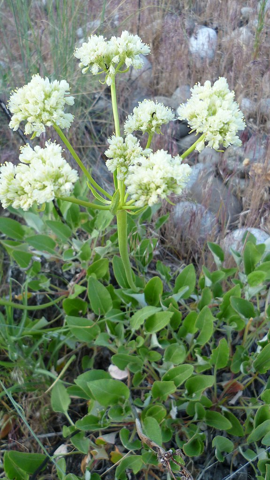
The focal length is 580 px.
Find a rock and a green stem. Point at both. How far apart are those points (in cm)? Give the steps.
Rock: pixel (212, 194), depth ≈ 63.1 cm
Green stem: pixel (124, 246), depth ≈ 42.5 cm
Gap across the image ≈ 10.7 cm
Depth gap = 63.1 - 42.5 = 20.6 cm
Total distance = sqrt(gap across the image^2 + depth gap^2) = sqrt(10.7^2 + 20.6^2) = 23.2 cm
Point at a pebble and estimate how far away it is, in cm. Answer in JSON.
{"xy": [204, 43], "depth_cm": 79.4}
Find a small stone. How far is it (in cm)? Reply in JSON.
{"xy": [193, 221], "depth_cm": 55.8}
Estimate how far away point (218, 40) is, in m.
0.809
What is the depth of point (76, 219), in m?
0.544
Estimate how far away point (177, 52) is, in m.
0.769
